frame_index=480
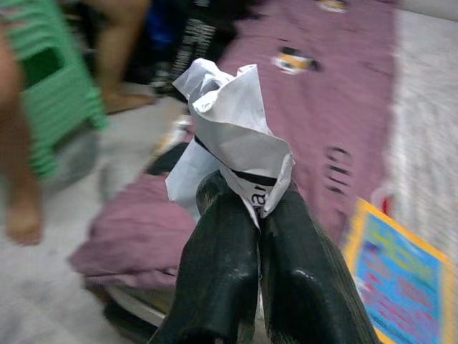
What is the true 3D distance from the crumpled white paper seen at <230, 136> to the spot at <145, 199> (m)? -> I get 0.37 m.
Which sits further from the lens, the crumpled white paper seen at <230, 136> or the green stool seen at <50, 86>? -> Probably the green stool.
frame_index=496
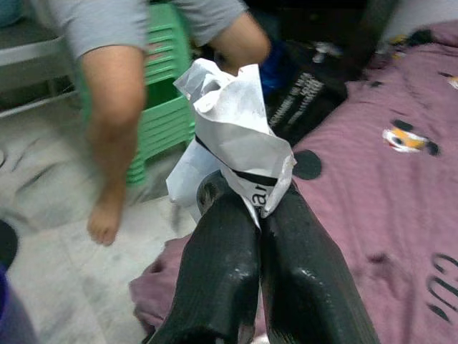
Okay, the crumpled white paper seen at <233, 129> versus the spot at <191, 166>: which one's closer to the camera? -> The closer one is the crumpled white paper seen at <233, 129>.
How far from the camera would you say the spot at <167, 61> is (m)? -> I'd estimate 0.87 m.
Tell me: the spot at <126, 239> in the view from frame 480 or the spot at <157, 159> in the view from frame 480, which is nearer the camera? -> The nearer one is the spot at <126, 239> in the view from frame 480.
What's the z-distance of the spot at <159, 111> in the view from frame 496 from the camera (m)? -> Roughly 0.91 m from the viewpoint.
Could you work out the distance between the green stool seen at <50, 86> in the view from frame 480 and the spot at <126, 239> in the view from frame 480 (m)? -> They're about 0.68 m apart.
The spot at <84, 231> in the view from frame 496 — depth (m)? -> It's roughly 0.88 m from the lens.
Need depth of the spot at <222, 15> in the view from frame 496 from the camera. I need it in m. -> It's about 0.82 m away.
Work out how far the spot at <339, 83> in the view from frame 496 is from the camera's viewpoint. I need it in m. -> It's about 1.04 m away.
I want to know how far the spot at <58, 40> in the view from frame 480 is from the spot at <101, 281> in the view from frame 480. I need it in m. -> 0.74 m
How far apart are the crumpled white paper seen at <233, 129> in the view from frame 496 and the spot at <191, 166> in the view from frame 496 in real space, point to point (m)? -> Roughly 0.04 m.
